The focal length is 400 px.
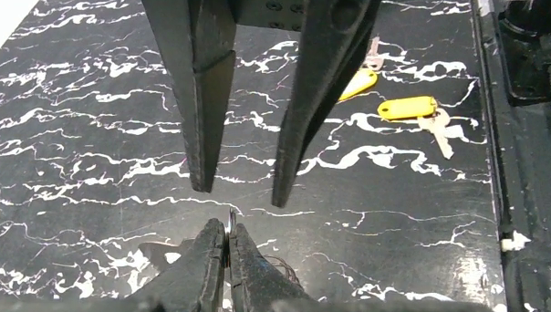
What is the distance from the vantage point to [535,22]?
376 millimetres

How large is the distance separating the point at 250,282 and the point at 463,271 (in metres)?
0.239

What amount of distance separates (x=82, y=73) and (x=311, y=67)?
499mm

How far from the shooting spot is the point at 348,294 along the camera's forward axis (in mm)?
280

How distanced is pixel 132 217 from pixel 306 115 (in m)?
0.276

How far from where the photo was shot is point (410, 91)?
38.8cm

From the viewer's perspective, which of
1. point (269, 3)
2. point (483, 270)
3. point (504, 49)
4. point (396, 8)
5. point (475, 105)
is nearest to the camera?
point (269, 3)

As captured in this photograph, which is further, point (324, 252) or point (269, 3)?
point (324, 252)

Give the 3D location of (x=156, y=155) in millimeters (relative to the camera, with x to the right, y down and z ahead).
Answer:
(-125, 0, 403)

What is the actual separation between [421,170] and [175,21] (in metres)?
0.262

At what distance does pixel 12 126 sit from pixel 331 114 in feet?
1.361

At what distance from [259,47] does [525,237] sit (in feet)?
1.078

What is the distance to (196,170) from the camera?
0.155m

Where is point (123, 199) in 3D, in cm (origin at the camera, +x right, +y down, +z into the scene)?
(-15.0, 4.3, 37.4)

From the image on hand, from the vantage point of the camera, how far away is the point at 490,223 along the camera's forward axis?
0.295 m

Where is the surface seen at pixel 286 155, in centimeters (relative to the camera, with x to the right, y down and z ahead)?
(0.4, 0.0, 14.3)

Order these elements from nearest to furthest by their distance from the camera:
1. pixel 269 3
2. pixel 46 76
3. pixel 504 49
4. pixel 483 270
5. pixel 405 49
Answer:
pixel 269 3
pixel 483 270
pixel 504 49
pixel 405 49
pixel 46 76

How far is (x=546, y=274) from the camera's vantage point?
27.0 centimetres

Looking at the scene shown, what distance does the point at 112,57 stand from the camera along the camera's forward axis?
0.537m

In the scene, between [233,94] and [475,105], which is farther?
[233,94]

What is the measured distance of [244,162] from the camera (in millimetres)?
374

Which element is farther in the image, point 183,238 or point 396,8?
point 396,8

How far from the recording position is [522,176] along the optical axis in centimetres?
31.6
